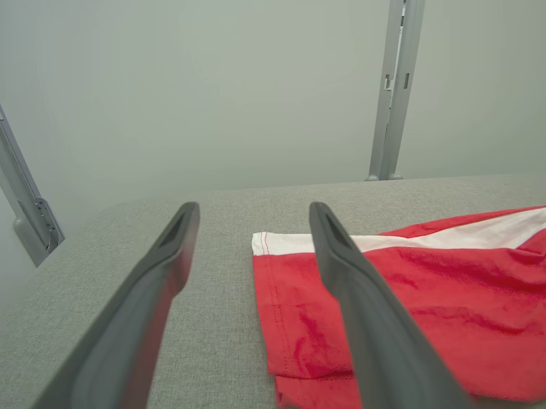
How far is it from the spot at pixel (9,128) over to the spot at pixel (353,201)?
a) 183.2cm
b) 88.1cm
b)
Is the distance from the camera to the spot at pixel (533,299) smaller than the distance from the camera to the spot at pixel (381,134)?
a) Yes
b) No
a)
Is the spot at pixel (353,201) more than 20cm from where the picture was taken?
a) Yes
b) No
a)
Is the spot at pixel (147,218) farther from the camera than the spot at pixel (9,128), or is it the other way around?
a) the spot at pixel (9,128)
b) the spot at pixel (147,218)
a)
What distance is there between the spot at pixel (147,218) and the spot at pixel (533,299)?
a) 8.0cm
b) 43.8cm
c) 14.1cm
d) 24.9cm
b)
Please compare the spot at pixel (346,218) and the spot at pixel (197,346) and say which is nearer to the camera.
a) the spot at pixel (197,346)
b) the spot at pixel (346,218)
a)
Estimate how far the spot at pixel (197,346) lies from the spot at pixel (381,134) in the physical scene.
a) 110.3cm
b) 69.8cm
b)
